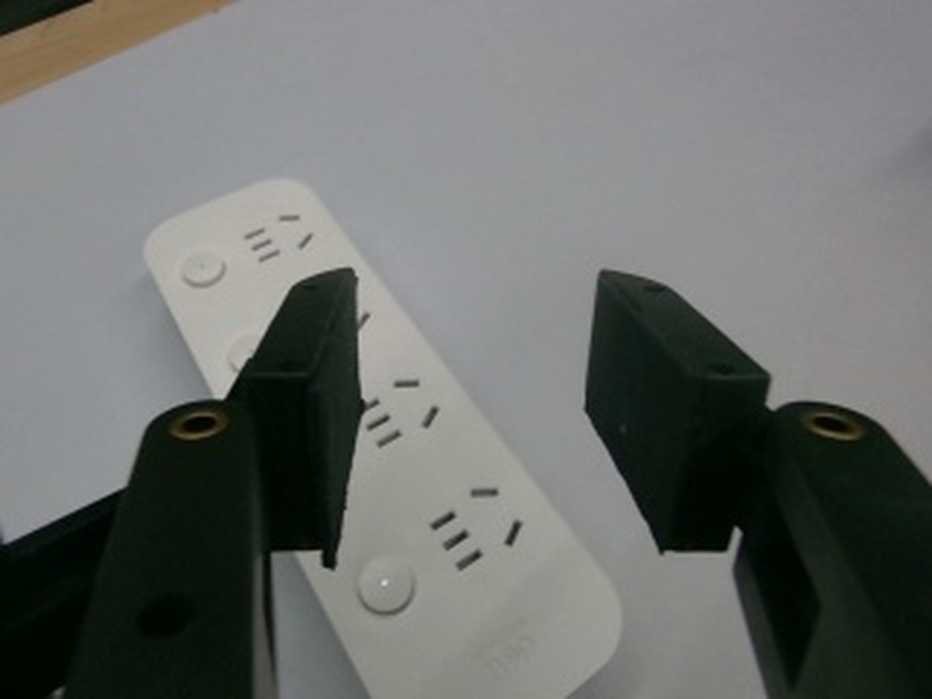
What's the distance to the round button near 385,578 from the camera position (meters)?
approximately 0.165 meters
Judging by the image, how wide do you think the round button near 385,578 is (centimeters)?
approximately 1.4 centimeters
